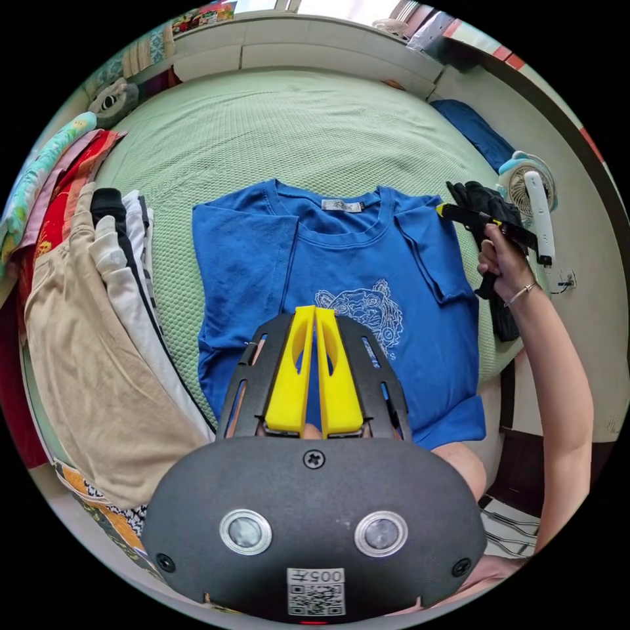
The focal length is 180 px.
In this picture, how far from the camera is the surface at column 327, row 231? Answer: 10.0 inches
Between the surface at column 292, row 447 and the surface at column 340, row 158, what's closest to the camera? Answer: the surface at column 292, row 447
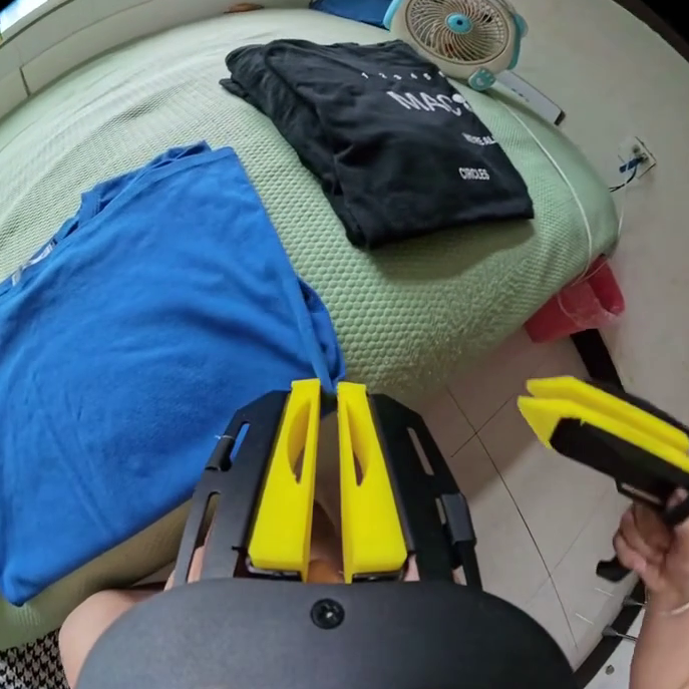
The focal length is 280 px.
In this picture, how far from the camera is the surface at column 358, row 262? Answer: 9.9 inches
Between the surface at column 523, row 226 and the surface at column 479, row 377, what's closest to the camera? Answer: the surface at column 523, row 226
